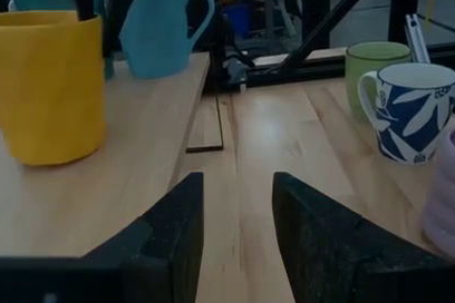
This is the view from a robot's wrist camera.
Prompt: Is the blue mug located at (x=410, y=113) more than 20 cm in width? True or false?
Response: false

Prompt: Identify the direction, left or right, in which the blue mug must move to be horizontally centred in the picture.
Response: left

